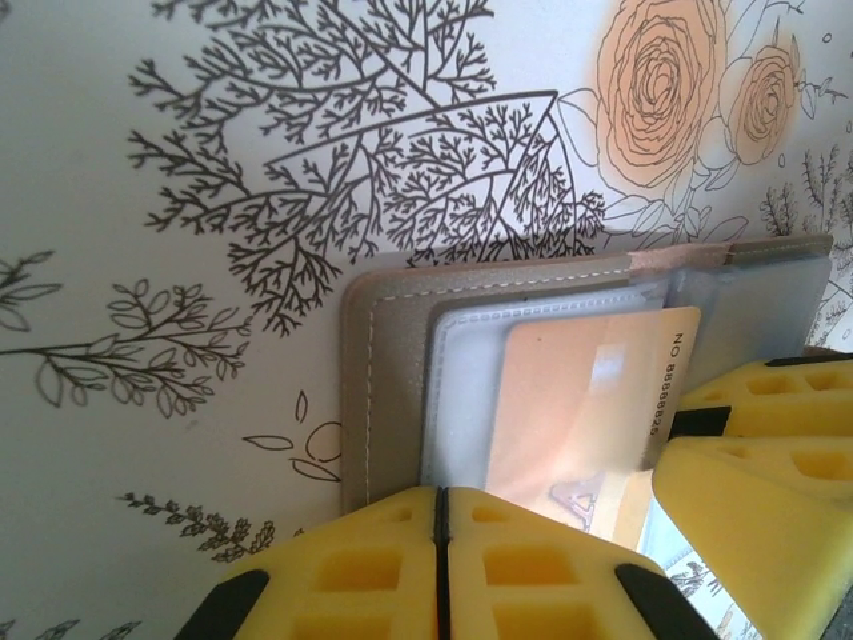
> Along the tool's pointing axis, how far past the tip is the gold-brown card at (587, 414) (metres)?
0.017 metres
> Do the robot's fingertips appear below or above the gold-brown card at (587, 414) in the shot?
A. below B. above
A
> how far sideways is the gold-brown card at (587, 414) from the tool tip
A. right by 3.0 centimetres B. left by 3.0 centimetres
A
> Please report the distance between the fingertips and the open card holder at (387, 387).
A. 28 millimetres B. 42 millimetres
A
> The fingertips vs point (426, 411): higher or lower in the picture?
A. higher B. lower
B
